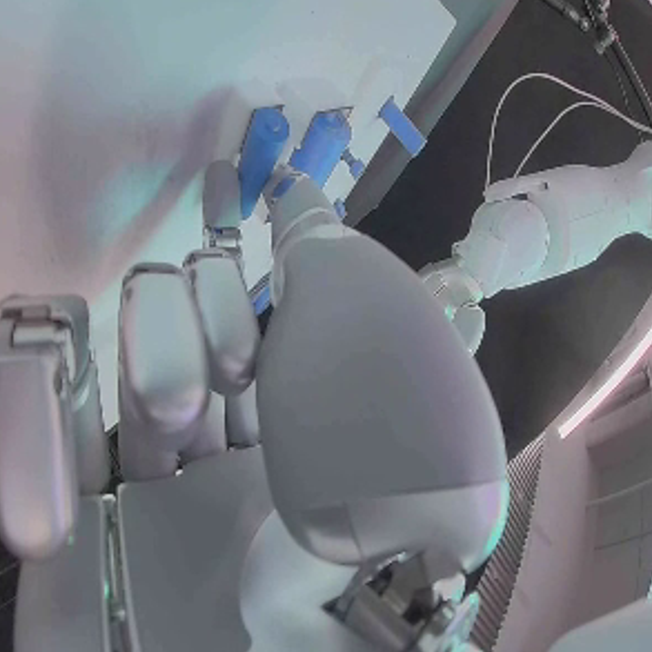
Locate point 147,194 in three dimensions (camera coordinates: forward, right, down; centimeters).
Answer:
(9.7, -6.8, -4.0)

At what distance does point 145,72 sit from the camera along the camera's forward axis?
5.9cm

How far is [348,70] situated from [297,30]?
0.06 metres

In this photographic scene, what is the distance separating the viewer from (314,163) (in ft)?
0.45

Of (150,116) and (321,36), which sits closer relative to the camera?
(150,116)

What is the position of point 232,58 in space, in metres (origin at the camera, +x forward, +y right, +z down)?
(0.081, -0.029, -0.072)

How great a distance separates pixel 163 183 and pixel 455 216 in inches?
28.59

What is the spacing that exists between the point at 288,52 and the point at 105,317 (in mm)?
138

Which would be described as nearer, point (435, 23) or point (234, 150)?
point (234, 150)

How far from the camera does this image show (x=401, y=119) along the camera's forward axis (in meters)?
0.22

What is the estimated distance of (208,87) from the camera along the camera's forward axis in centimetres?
8.2

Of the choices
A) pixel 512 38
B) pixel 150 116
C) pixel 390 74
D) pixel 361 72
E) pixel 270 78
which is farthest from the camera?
pixel 512 38

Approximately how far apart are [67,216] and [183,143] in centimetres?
4.7

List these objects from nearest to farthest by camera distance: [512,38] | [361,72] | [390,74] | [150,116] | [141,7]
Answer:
[141,7] → [150,116] → [361,72] → [390,74] → [512,38]

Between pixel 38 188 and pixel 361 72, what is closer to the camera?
pixel 38 188

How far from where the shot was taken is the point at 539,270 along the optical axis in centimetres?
34.5

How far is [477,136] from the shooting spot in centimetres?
58.7

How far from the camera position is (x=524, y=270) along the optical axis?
34.8cm

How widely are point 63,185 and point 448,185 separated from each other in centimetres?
75.4

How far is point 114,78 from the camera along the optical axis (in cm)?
5.3

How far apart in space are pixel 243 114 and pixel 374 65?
0.376 ft

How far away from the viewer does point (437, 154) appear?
2.145 ft

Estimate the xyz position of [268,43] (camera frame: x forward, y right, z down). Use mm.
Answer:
(87, -18, -82)
